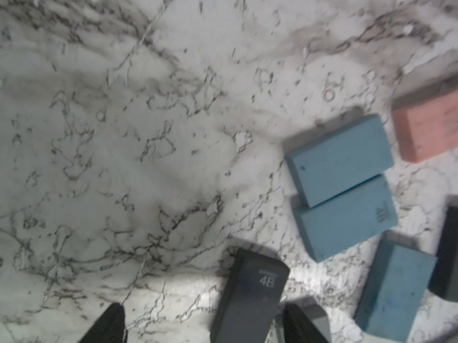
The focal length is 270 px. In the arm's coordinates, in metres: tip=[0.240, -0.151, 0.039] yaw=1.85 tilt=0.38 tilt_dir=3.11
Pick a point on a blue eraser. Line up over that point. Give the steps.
Blue eraser: at (329, 166)
Going straight down, the gripper lands at: (191, 270)
Offset right in the image ≈ 0.062 m
Offset up in the image ≈ 0.047 m
Image right, in the arm's axes = (cos(yaw), sin(yaw)) = (cos(1.85), sin(1.85)) = (-0.276, 0.961)
Image up, in the arm's axes = (-sin(yaw), cos(yaw)) = (-0.961, -0.276)
Move = offset right * image right + offset up * image up = 0.062 * (-0.276, 0.961) + 0.047 * (-0.961, -0.276) = (-0.062, 0.047) m
New position = tip + move = (0.240, -0.151) + (-0.062, 0.047) = (0.178, -0.104) m
Length of the move = sqrt((-0.062)^2 + 0.047^2) = 0.078 m
Lined up before moving (within 0.02 m)? 0.078 >= 0.02, so no
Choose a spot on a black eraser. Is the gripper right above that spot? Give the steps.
Black eraser: at (250, 301)
Going straight down, the gripper lands at: (191, 270)
Offset right in the image ≈ 0.027 m
Offset up in the image ≈ -0.011 m
Image right, in the arm's axes = (cos(yaw), sin(yaw)) = (cos(1.85), sin(1.85)) = (-0.276, 0.961)
Image up, in the arm's axes = (-sin(yaw), cos(yaw)) = (-0.961, -0.276)
Move = offset right * image right + offset up * image up = 0.027 * (-0.276, 0.961) + (-0.011) * (-0.961, -0.276) = (0.003, 0.029) m
New position = tip + move = (0.240, -0.151) + (0.003, 0.029) = (0.243, -0.122) m
Length of the move = sqrt(0.003^2 + 0.029^2) = 0.029 m
Lined up (within 0.02 m)? 0.029 >= 0.02, so no
